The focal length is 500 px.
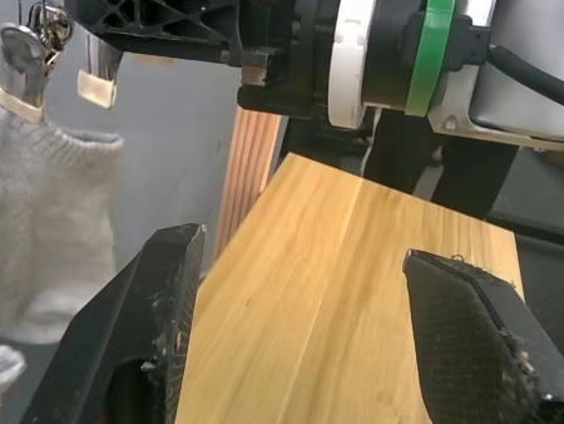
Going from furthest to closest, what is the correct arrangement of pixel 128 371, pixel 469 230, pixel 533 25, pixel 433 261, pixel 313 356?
1. pixel 469 230
2. pixel 313 356
3. pixel 533 25
4. pixel 433 261
5. pixel 128 371

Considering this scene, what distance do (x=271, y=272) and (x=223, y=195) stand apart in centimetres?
17.6

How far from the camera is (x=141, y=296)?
0.227 feet

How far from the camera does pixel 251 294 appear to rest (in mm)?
450

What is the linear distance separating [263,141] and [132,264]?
525 millimetres

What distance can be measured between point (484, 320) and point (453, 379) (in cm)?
1.4

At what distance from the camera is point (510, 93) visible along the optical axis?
0.152 m

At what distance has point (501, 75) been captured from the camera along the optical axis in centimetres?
15.2

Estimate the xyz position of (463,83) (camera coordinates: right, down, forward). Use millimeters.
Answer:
(55, -39, 152)

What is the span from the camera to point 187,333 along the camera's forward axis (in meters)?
0.076

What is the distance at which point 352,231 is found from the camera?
1.780 feet

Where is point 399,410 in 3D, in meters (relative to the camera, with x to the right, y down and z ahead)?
(0.087, 0.148, 0.362)

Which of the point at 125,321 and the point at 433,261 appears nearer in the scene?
the point at 125,321

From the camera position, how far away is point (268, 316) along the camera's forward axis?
429 millimetres

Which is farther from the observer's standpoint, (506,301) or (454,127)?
(454,127)

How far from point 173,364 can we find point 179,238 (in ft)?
0.086

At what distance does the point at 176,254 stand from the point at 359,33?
0.101 meters

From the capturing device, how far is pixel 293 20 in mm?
154

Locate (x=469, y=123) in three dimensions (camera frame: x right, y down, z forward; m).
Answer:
(0.059, -0.028, 0.158)

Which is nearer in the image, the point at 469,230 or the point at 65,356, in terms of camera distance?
the point at 65,356

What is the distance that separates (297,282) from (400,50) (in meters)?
0.339

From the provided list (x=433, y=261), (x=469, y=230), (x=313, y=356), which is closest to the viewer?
(x=433, y=261)

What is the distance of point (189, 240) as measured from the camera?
0.279ft
